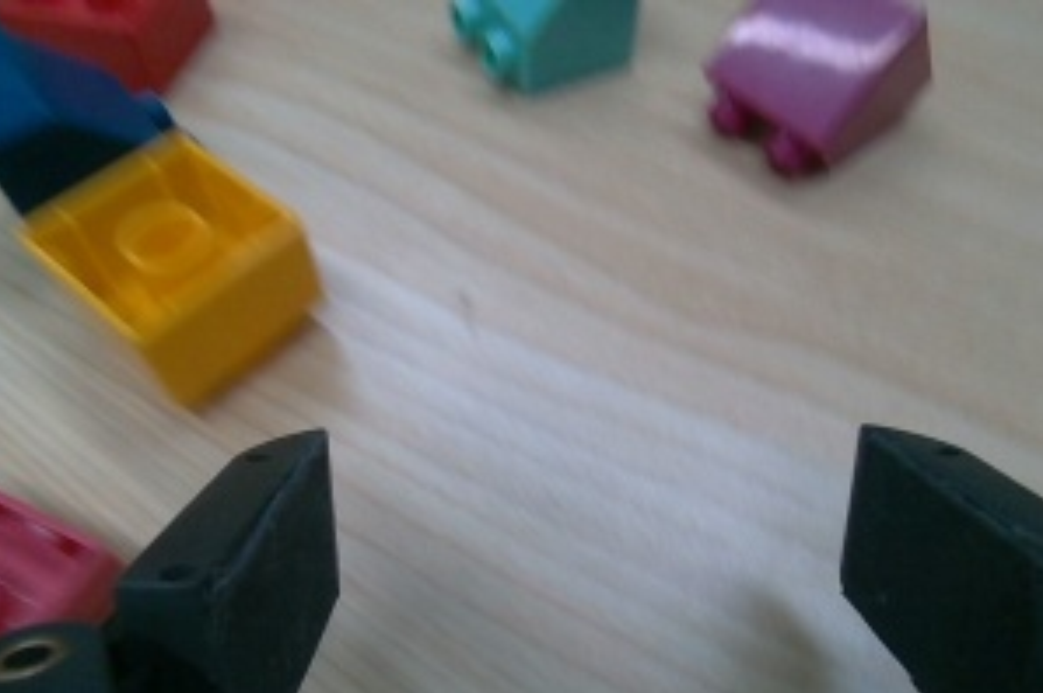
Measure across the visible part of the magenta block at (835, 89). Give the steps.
True size ≈ 4.3 cm
Edge pixels: (715, 89), (918, 89)
Size in pixels = 918 − 715 = 203 px
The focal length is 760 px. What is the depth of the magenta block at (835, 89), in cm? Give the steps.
Depth = focal length × true size / size in pixels = 760 × 4.3 / 203 = 16.1 cm
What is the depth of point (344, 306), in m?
0.141
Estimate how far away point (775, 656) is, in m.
0.109
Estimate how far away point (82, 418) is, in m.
0.127
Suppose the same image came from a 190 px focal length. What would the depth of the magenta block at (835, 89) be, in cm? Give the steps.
Depth = focal length × true size / size in pixels = 190 × 4.3 / 203 = 4.0 cm
